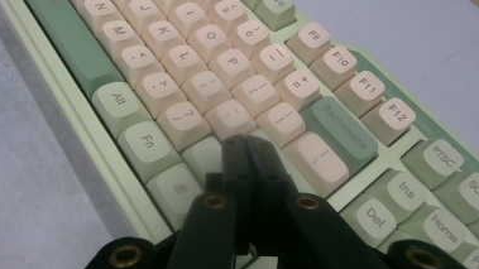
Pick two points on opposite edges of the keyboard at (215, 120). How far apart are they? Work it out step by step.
Actual size: about 20.0 cm
Opposite edges: (56, 99), (473, 154)
Size in the image = sqrt((473 - 56)^2 + (154 - 99)^2) = 421 px
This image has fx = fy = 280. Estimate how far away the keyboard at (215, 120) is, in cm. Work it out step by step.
Distance from the camera = focal length * actual size / size in the image = 280 * 20.0 / 421 = 13.3 cm
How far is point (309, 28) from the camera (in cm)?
14.5
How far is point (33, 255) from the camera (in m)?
0.108
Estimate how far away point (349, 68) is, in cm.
13.5
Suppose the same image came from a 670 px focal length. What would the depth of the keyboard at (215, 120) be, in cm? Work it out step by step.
Distance from the camera = focal length * actual size / size in the image = 670 * 20.0 / 421 = 31.8 cm
